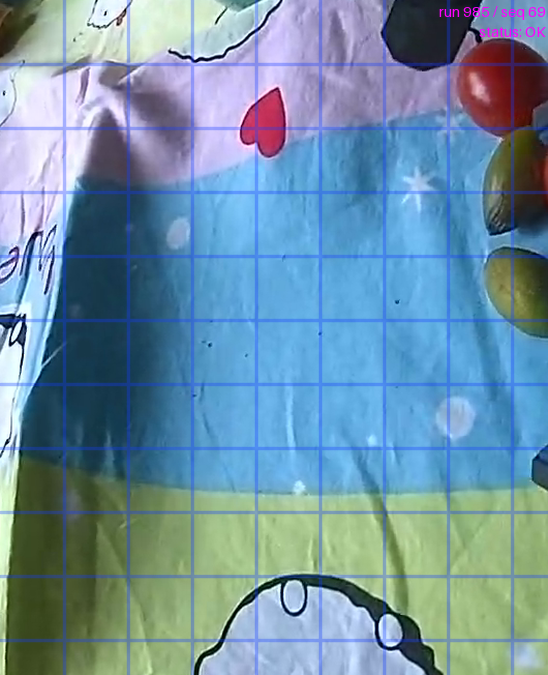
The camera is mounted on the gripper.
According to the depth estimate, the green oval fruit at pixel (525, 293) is 13.6cm from the camera.
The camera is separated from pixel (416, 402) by 16.2cm.
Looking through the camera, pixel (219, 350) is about 21.0cm away.
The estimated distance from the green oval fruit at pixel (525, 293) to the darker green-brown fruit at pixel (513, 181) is 3.2cm.
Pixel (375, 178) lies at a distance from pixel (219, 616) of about 14.1cm.
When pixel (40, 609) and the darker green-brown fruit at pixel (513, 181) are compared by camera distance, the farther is pixel (40, 609).
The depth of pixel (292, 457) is 17.9cm.
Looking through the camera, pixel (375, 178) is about 19.3cm away.
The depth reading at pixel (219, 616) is 17.0cm.
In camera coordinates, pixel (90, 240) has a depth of 24.0cm.
